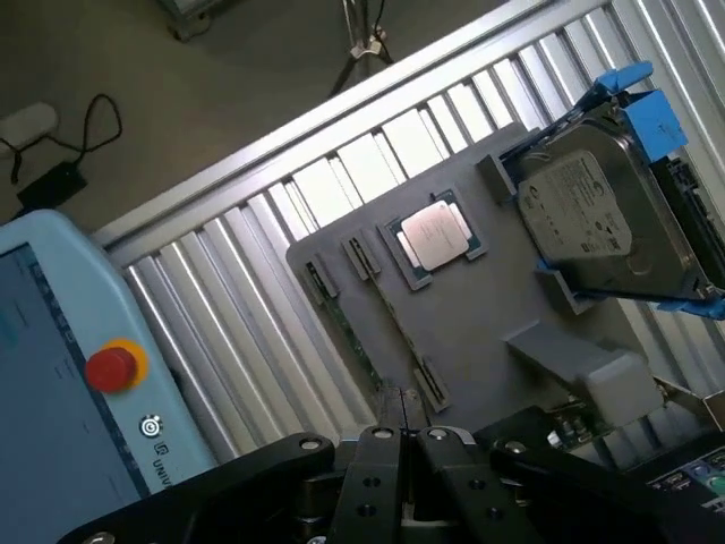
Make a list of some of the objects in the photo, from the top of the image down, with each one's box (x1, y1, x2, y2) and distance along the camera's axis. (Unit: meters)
- black tripod: [327, 0, 394, 99], 0.812 m
- gray plastic tray: [287, 125, 642, 430], 0.343 m
- black power adapter: [17, 162, 87, 213], 1.218 m
- green circuit board: [307, 263, 382, 389], 0.327 m

